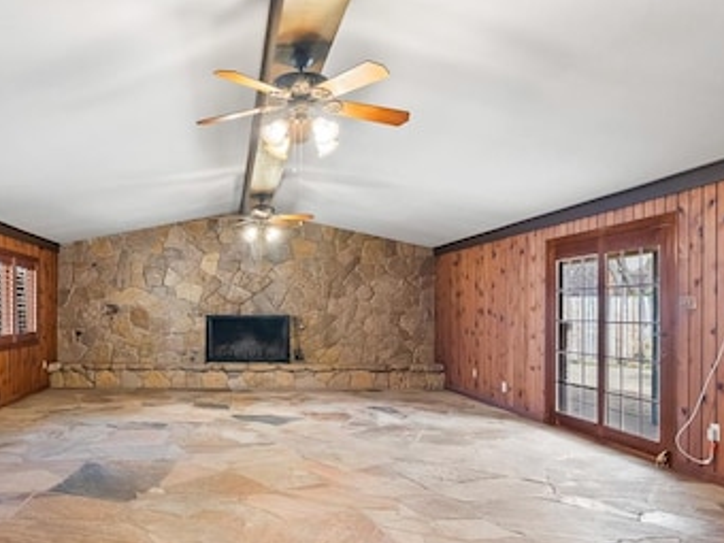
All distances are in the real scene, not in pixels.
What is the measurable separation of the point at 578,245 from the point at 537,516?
333 cm

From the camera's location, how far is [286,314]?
28.6 ft

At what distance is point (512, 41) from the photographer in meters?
3.13

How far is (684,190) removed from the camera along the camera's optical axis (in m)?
4.95

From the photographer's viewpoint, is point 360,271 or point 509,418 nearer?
point 509,418

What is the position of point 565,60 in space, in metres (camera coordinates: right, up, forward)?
(0.99, 1.07, 3.30)

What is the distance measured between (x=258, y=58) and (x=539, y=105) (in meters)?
1.75

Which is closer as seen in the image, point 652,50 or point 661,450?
point 652,50

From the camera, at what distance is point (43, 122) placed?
11.9ft

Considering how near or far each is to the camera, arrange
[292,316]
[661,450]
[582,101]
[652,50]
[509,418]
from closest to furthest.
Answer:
[652,50]
[582,101]
[661,450]
[509,418]
[292,316]

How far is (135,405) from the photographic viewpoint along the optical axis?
21.3 ft

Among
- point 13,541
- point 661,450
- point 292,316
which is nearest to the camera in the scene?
point 13,541

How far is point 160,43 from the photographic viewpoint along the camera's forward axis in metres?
2.97

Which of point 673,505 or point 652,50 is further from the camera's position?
point 673,505

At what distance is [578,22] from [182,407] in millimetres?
5461

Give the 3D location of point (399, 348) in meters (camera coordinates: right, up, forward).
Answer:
(0.49, -1.23, 9.13)

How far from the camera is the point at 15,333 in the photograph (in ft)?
21.5

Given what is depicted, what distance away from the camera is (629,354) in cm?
552

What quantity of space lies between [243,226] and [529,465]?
5.21m

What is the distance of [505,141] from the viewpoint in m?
4.58

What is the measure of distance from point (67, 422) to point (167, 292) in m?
3.27

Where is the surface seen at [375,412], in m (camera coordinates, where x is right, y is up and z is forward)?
(0.10, -1.66, 6.68)

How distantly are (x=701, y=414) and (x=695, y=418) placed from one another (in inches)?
2.3
